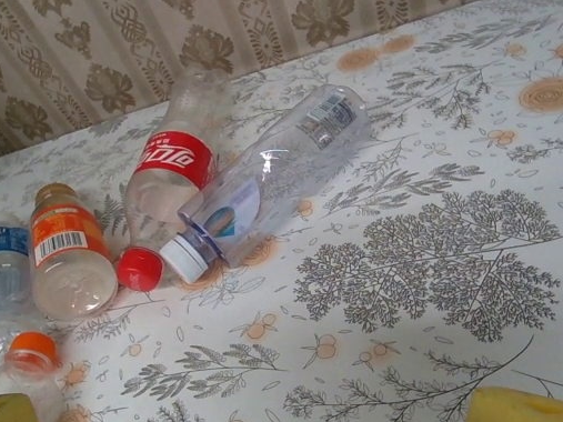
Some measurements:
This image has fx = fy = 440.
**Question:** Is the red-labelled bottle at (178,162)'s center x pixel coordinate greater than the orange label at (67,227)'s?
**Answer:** yes

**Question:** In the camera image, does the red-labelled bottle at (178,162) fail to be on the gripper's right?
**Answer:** yes

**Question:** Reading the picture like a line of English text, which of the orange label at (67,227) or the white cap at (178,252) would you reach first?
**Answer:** the orange label

